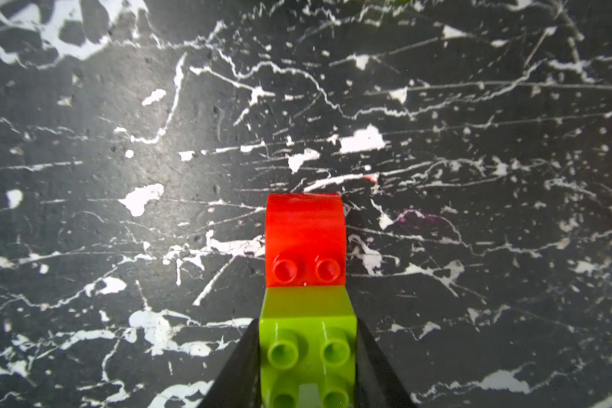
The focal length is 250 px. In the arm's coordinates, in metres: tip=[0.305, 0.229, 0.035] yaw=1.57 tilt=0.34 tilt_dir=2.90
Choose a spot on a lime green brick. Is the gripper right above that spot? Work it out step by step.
Lime green brick: at (307, 348)
Going straight down, the gripper lands at: (309, 332)
Gap right in the image ≈ -0.002 m
Gap up in the image ≈ 0.006 m, after correcting for the viewing angle (in raw pixels, the point is below the landing spot)
Image right, in the arm's axes = (cos(yaw), sin(yaw)) = (cos(1.57), sin(1.57)) = (0.001, 1.000)
Image up, in the arm's axes = (-sin(yaw), cos(yaw)) = (-1.000, 0.001)
Move = gap right × image right + gap up × image up = -0.002 × (0.001, 1.000) + 0.006 × (-1.000, 0.001) = (-0.006, -0.002) m
New position = tip + move = (0.305, 0.229) + (-0.006, -0.002) = (0.299, 0.227) m
Distance to move = √((-0.006)² + (-0.002)²) = 0.006 m
Lined up (within 0.02 m)? 0.006 < 0.02, so yes
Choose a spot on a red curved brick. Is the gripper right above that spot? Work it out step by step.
Red curved brick: at (304, 235)
Going straight down, the gripper lands at: (309, 332)
Gap right in the image ≈ -0.001 m
Gap up in the image ≈ 0.035 m
Image right, in the arm's axes = (cos(yaw), sin(yaw)) = (cos(1.57), sin(1.57)) = (0.001, 1.000)
Image up, in the arm's axes = (-sin(yaw), cos(yaw)) = (-1.000, 0.001)
Move = gap right × image right + gap up × image up = -0.001 × (0.001, 1.000) + 0.035 × (-1.000, 0.001) = (-0.035, -0.001) m
New position = tip + move = (0.305, 0.229) + (-0.035, -0.001) = (0.270, 0.228) m
Distance to move = √((-0.035)² + (-0.001)²) = 0.035 m
Lined up (within 0.02 m)? 0.035 ≥ 0.02, so no
